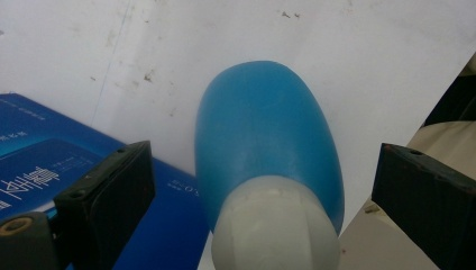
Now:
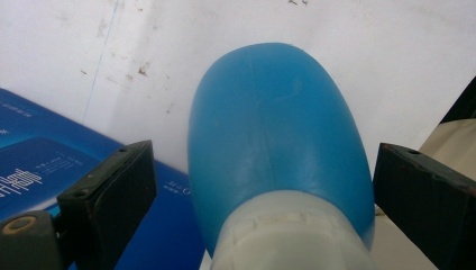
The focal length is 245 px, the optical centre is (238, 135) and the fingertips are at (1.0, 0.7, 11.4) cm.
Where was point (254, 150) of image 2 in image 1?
[247, 146]
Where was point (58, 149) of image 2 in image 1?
[72, 149]
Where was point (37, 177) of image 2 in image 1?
[55, 174]
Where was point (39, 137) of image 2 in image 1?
[54, 139]
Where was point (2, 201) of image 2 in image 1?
[27, 195]
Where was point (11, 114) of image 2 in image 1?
[27, 117]
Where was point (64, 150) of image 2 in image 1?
[77, 150]
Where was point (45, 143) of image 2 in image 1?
[59, 144]
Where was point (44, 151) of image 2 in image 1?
[59, 151]
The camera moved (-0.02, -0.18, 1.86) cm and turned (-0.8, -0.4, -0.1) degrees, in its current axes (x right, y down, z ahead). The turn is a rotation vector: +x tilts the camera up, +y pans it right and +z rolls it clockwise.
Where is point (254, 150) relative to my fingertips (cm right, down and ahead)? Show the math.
Match in image 1: (247, 146)
Lens distortion: small
Corrected for the turn = (247, 146) rotated by (0.8, 0.4, 0.1) degrees = (249, 143)
Shift in y = 143 - 150 = -7 px, too small to triangulate
Depth: about 7.9 cm
Right of the camera = (x - centre x) * depth / focal length = (254 - 238) * 7.9 / 245 = 0.5 cm
Down from the camera = (y - centre y) * depth / focal length = (150 - 135) * 7.9 / 245 = 0.5 cm
Offset = (right, down, depth) - fingertips = (0.5, 0.5, 7.9) - (1.0, 0.7, 11.4) = (-0.5, -0.2, -3.5) cm
Is that point where the fingertips would close? maybe
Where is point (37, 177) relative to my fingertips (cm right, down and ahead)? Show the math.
Match in image 1: (55, 174)
Lens distortion: small
Corrected for the turn = (55, 174) rotated by (0.8, 0.4, 0.1) degrees = (58, 170)
Shift in x = 58 - 37 = 21 px
Pixels from centre = 58 - 238 = -180 px
Depth = (focal length * move right - pixels from centre * move ahead) / shift = (245 * (-0.02) - (-180) * 1.86) / 21 = (-4.9 - (-334.8)) / 21 = 329.9 / 21 = 15.7 cm
Right of the camera = (x - centre x) * depth / focal length = (37 - 238) * 15.7 / 245 = -12.9 cm
Down from the camera = (y - centre y) * depth / focal length = (177 - 135) * 15.7 / 245 = 2.7 cm
Offset = (right, down, depth) - fingertips = (-12.9, 2.7, 15.7) - (1.0, 0.7, 11.4) = (-13.9, 2.0, 4.3) cm
Is that point where the fingertips would close? no
